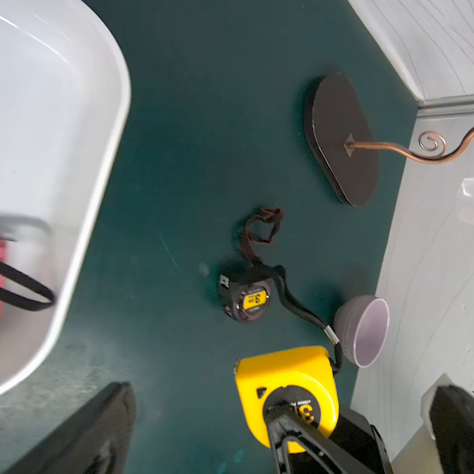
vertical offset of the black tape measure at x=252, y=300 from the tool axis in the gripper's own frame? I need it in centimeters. It's 15.5 centimeters down.
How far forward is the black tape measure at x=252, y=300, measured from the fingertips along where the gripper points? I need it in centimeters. Estimated 23.4 centimeters.
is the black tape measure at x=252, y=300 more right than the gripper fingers No
